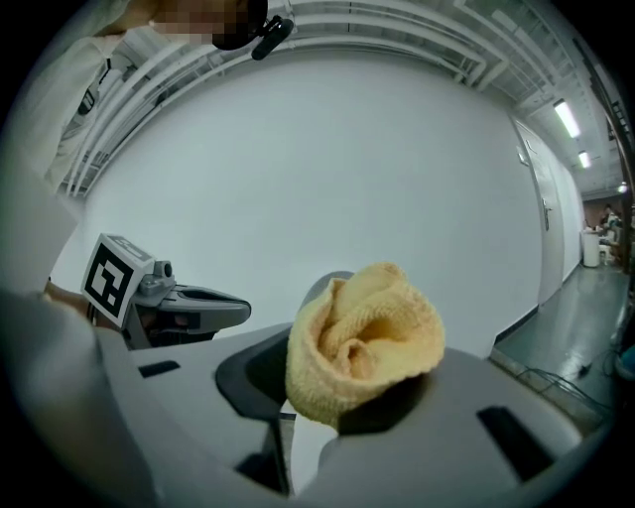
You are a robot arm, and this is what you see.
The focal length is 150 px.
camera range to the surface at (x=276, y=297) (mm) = 638
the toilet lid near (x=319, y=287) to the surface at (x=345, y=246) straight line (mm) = 202
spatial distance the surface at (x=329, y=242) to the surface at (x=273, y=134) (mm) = 642
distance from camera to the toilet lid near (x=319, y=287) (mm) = 575
